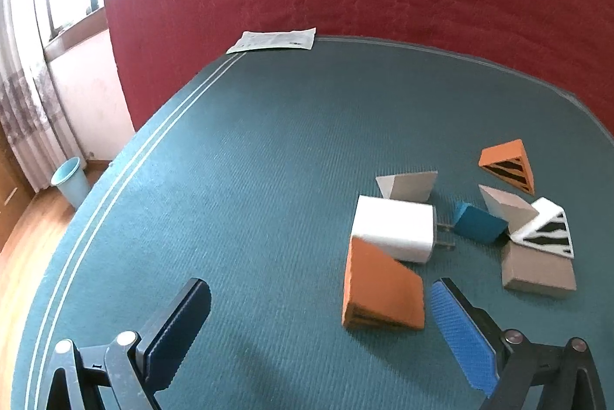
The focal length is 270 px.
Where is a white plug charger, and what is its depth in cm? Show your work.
Pixel: (392, 229)
Opposite edges: (352, 224), (435, 235)
Size in pixels = √((435 - 352)² + (235 - 224)²) = 84 px
Actual size ≈ 4.6 cm
Depth = focal length × actual size / size in pixels = 270 × 4.6 / 84 = 14.8 cm
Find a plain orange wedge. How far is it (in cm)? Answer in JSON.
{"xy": [381, 288], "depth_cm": 11.8}
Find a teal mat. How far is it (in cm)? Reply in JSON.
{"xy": [255, 157], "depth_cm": 21.8}
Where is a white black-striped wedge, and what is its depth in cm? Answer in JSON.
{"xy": [546, 229], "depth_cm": 13.0}
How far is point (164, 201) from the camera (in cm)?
18.6
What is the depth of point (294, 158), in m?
0.215
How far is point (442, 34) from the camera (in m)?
0.435
